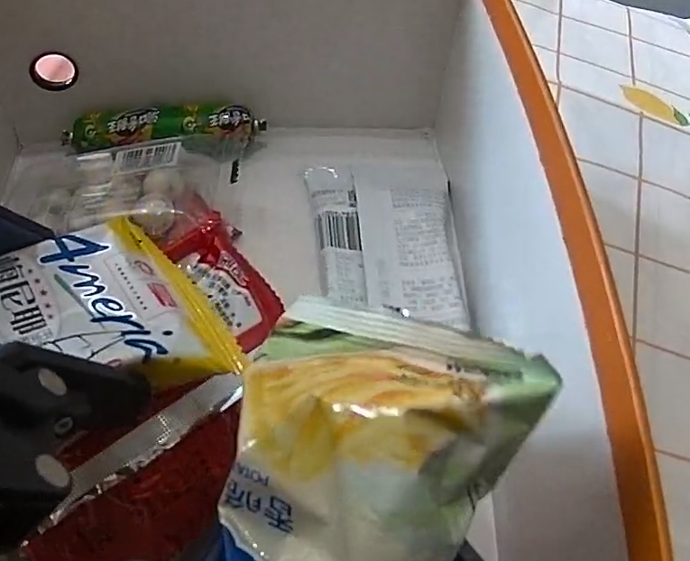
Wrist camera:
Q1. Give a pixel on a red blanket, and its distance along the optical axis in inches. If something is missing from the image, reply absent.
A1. absent

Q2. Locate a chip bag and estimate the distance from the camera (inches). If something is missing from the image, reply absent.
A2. (370, 468), 4 inches

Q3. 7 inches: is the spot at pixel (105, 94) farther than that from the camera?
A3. Yes.

